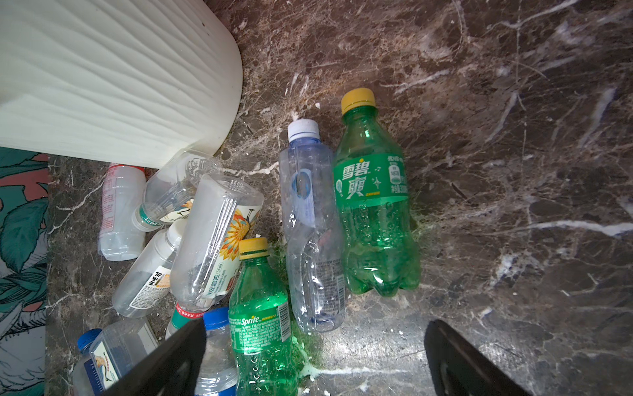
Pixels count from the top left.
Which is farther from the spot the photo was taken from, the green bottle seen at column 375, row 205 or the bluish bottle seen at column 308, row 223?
The bluish bottle
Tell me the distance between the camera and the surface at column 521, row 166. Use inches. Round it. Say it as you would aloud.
Seven inches
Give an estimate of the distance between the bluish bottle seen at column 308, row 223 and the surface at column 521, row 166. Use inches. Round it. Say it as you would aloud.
Seven inches
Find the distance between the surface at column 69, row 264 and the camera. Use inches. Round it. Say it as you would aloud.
Nineteen inches
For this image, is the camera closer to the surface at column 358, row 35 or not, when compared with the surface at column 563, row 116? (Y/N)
N
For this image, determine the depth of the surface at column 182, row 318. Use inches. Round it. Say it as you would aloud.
Ten inches
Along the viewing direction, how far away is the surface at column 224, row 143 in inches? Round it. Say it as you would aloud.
Twelve inches
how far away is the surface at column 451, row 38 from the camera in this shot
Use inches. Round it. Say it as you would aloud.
Eight inches
